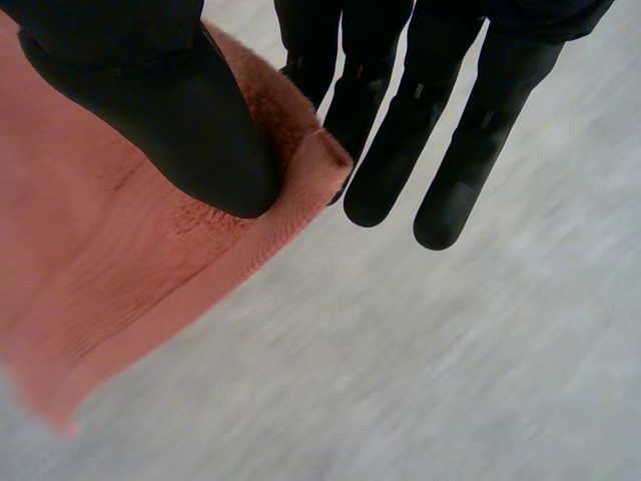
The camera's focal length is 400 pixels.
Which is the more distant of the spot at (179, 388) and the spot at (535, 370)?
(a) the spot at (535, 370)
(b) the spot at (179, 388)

a

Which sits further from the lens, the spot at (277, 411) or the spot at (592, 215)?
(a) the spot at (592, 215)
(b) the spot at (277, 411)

a

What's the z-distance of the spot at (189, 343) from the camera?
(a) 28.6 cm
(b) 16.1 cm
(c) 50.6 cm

c

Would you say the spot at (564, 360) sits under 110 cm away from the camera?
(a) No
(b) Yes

b

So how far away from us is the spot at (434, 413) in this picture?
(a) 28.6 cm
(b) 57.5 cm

b

